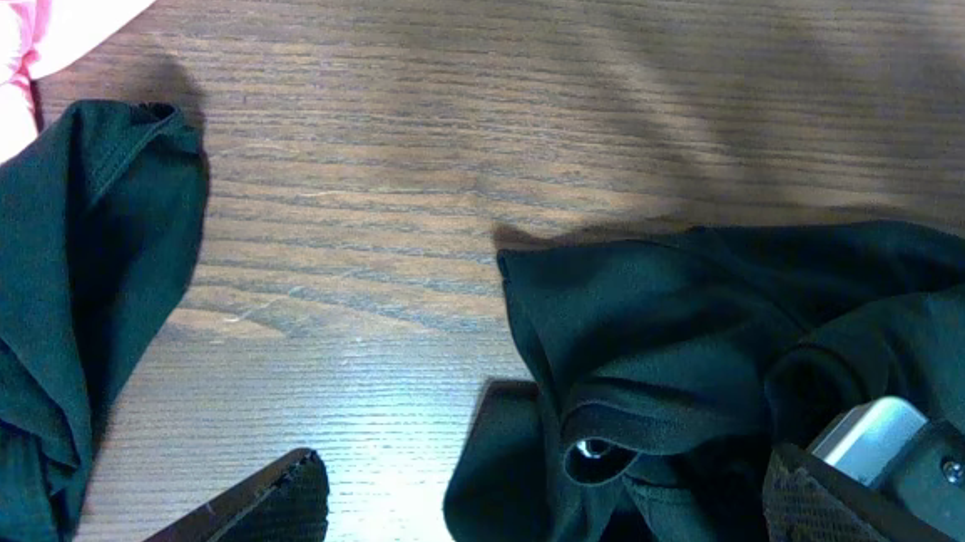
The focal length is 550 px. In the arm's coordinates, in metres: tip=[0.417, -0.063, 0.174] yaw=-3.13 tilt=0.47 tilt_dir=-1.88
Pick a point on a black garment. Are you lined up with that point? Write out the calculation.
Black garment: at (706, 337)
Spot straight below the gripper: (474, 344)
Error right in the picture ≈ 0.099 m
Error up in the picture ≈ 0.008 m
Picture right, in the arm's axes = (cos(yaw), sin(yaw)) = (cos(-3.13), sin(-3.13)) = (-1.000, -0.012)
Picture up, in the arm's axes = (-sin(yaw), cos(yaw)) = (0.012, -1.000)
Move = error right × picture right + error up × picture up = 0.099 × (-1.000, -0.012) + 0.008 × (0.012, -1.000) = (-0.099, -0.009) m
Goal = tip + move = (0.417, -0.063) + (-0.099, -0.009) = (0.318, -0.072) m
Distance to move = √((-0.099)² + (-0.009)²) = 0.099 m
Lined up (within 0.02 m)? 0.099 ≥ 0.02, so no
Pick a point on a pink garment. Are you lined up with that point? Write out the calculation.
Pink garment: at (59, 15)
Spot straight below the gripper: (474, 344)
Error right in the picture ≈ -0.181 m
Error up in the picture ≈ 0.146 m
Picture right, in the arm's axes = (cos(yaw), sin(yaw)) = (cos(-3.13), sin(-3.13)) = (-1.000, -0.012)
Picture up, in the arm's axes = (-sin(yaw), cos(yaw)) = (0.012, -1.000)
Move = error right × picture right + error up × picture up = -0.181 × (-1.000, -0.012) + 0.146 × (0.012, -1.000) = (0.183, -0.144) m
Goal = tip + move = (0.417, -0.063) + (0.183, -0.144) = (0.600, -0.207) m
Distance to move = √(0.183² + (-0.144)²) = 0.233 m
Lined up (within 0.02 m)? 0.233 ≥ 0.02, so no
